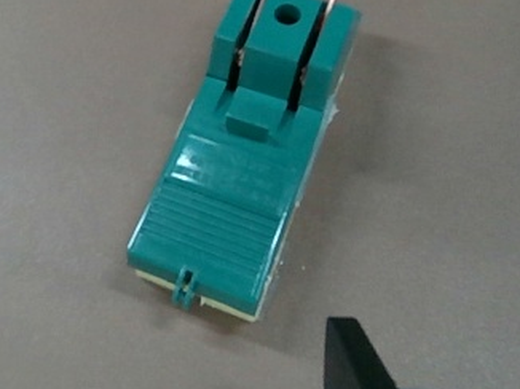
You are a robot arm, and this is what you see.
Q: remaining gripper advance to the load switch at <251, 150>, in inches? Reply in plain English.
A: The gripper's remaining advance to be level with the load switch at <251, 150> is 1.6 in.
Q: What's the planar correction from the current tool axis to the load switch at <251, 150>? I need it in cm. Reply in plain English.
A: The alignment correction needed for the load switch at <251, 150> in the end effector's frame is 3.2 cm to the right and 4.8 cm up.
